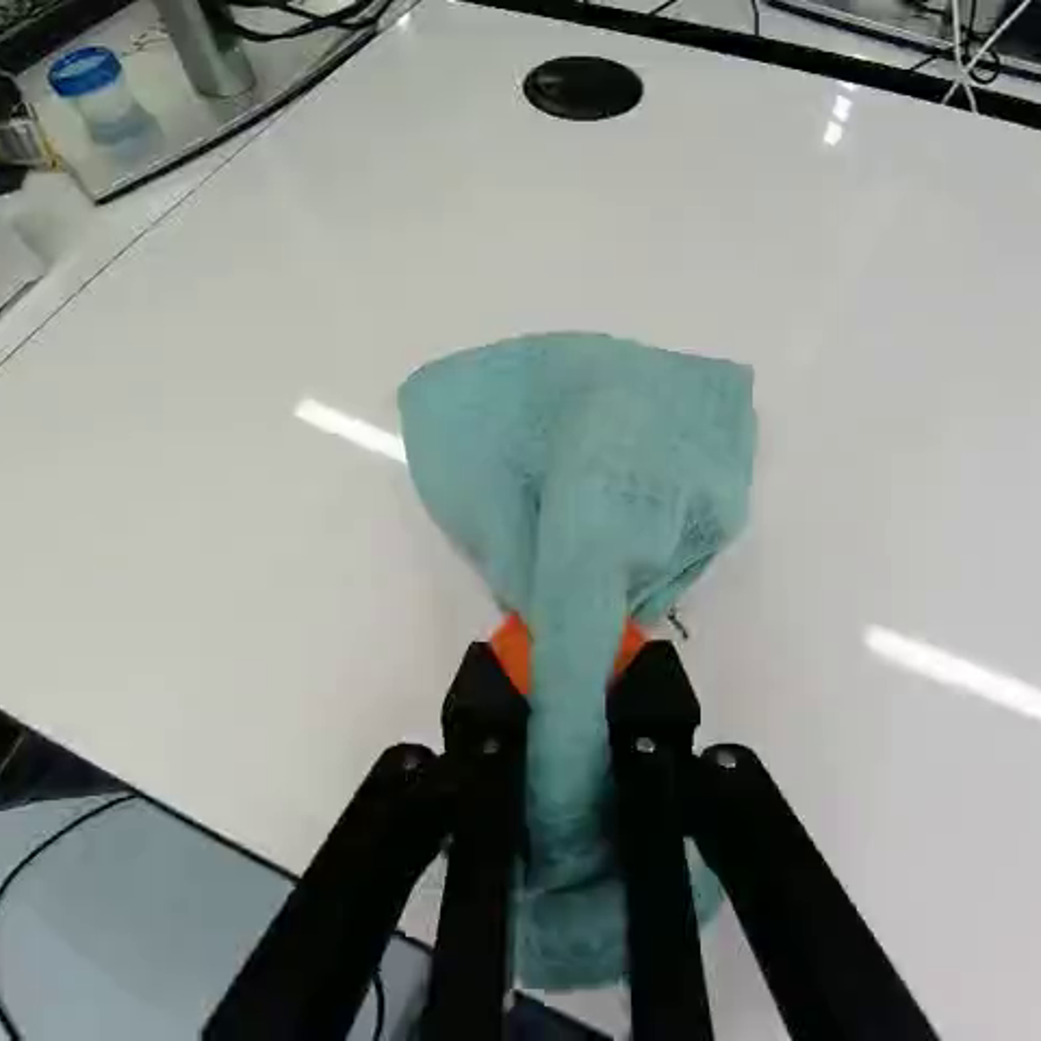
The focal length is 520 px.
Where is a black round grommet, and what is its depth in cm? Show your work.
Location: (571, 87)
Edge pixels: (523, 88), (643, 88)
Size in pixels = 643 - 523 = 120 px
Real size ≈ 8.8 cm
Depth = focal length · real size / size in pixels = 520 · 8.8 / 120 = 38.1 cm
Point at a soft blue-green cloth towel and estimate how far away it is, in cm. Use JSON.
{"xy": [580, 460], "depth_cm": 16.5}
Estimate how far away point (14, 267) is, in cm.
34.9
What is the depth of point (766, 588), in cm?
21.7
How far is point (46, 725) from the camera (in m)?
0.192
